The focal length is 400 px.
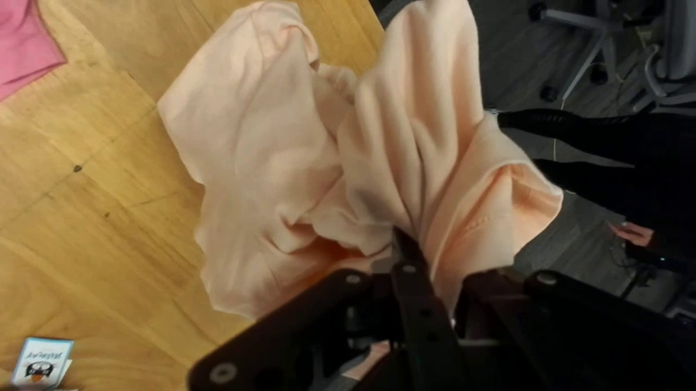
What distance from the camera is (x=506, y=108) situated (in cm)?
181.8

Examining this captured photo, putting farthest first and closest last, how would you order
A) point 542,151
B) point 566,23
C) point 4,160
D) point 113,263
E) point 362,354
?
point 542,151 > point 566,23 > point 113,263 > point 4,160 > point 362,354

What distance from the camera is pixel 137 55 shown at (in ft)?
1.025

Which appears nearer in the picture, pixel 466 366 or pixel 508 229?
pixel 466 366

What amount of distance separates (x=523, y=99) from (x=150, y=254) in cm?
187.2

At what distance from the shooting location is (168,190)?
34.7 cm

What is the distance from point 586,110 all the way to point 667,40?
0.550 metres

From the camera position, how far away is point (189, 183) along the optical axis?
35.4 cm

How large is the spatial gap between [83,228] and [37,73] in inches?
4.72

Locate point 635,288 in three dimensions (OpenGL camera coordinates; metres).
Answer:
(2.082, -0.659, -2.905)

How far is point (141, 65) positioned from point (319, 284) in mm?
284

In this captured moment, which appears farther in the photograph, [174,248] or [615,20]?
[615,20]

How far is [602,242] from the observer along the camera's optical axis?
262.0 centimetres

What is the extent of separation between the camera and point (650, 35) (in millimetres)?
2178

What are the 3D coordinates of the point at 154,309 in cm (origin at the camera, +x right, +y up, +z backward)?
(-17.8, -10.1, -36.3)

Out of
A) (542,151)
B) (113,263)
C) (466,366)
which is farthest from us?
(542,151)

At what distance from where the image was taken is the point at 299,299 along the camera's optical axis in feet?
0.362

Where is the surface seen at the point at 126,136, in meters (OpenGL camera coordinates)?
(-0.180, 0.050, -0.322)

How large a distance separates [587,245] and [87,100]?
9.335 ft

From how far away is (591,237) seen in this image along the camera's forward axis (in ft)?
8.346

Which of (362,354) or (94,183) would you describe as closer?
(362,354)

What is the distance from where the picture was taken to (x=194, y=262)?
14.63 inches

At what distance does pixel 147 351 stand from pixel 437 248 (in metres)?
0.339
